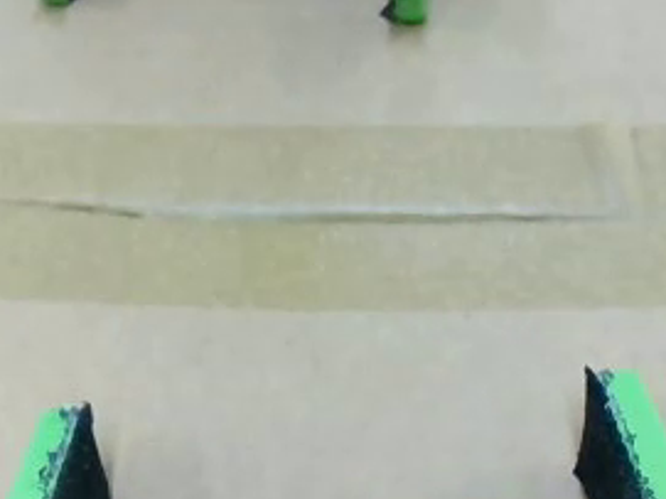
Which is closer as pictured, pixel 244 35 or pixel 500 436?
pixel 500 436

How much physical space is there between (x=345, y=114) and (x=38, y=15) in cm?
8.8

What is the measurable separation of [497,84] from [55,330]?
11.0 cm

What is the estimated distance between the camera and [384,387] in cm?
15.6

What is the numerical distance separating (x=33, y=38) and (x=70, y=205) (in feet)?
0.184

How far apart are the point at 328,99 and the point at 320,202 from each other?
2.9 cm

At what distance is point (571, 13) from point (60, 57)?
127 millimetres

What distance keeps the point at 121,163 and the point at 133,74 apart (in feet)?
0.087

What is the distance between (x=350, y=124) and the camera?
0.632 ft

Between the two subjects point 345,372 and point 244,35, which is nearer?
point 345,372

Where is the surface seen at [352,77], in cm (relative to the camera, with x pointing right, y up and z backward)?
(0.5, 3.9, -20.0)

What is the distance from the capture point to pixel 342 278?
164 mm

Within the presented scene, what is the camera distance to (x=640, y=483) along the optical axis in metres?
0.110

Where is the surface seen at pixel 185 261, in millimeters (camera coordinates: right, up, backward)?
(-28, -2, -168)

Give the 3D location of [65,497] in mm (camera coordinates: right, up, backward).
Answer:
(-36, -34, -116)

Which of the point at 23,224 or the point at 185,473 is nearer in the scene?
the point at 185,473

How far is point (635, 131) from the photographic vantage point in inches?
7.56

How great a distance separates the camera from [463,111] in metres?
0.195

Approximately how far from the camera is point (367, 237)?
172 millimetres

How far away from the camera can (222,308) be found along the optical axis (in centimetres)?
16.2

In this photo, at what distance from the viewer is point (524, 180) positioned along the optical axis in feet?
0.607
